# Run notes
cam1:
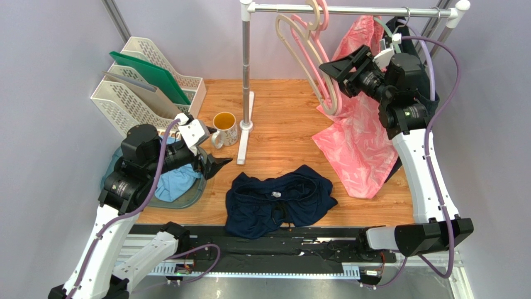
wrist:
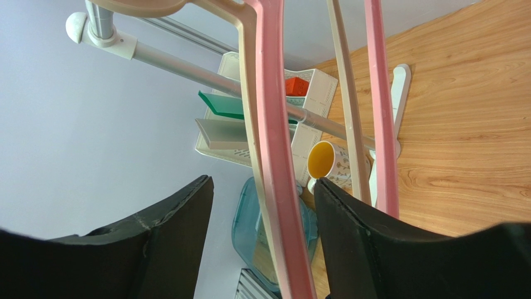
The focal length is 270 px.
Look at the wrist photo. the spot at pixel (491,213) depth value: 399 mm
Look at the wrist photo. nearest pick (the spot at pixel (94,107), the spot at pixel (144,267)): The spot at pixel (144,267)
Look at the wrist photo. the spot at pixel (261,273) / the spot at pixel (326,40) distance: 733 mm
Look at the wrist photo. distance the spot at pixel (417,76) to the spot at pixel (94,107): 807 mm
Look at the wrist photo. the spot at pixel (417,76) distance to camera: 563 mm
